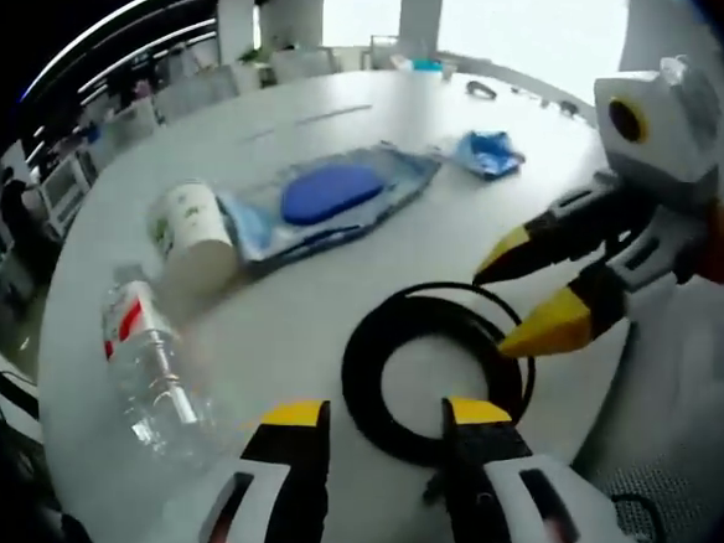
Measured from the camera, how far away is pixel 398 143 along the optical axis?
0.349 m

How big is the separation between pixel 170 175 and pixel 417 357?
18.22 inches

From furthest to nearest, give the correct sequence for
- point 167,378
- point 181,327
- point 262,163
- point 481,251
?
point 262,163
point 481,251
point 181,327
point 167,378

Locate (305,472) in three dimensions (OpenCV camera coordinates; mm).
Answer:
(-18, 58, 59)

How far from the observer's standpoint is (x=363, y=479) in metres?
0.106

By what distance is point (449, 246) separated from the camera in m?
0.212

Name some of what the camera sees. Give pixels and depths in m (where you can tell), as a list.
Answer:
- coiled black cable [428,378]
- white table [329,145]: 0.345 m

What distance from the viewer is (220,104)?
690mm

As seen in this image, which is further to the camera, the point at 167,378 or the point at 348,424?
the point at 348,424

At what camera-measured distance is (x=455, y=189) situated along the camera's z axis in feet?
0.886

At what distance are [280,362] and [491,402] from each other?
5.14 inches

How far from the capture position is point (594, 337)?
3.27 inches

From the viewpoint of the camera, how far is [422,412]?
0.424 feet

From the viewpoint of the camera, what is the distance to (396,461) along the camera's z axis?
0.112 metres

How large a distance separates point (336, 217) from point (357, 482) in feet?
0.659

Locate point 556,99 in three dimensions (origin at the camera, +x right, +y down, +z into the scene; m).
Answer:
(1.525, -1.447, 1.350)

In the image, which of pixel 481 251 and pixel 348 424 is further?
pixel 481 251

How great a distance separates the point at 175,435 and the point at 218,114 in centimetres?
77.8
